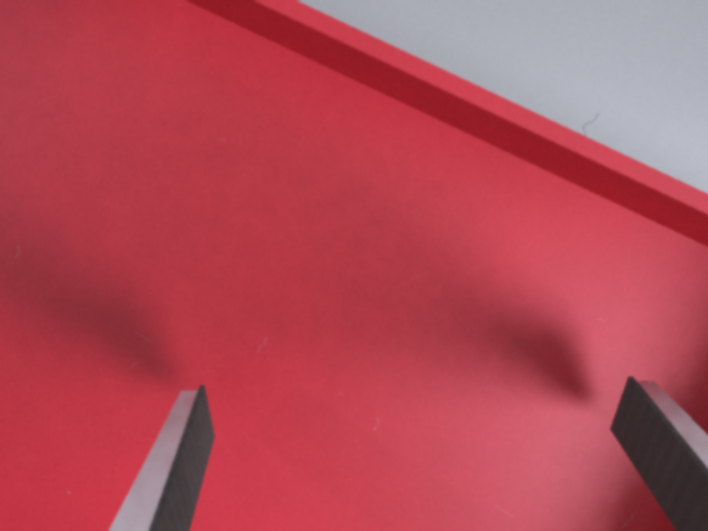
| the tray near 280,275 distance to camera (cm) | 11.1 |
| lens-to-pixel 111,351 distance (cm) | 11.4 |
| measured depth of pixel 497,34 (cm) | 10.9 |
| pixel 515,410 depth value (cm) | 11.3 |
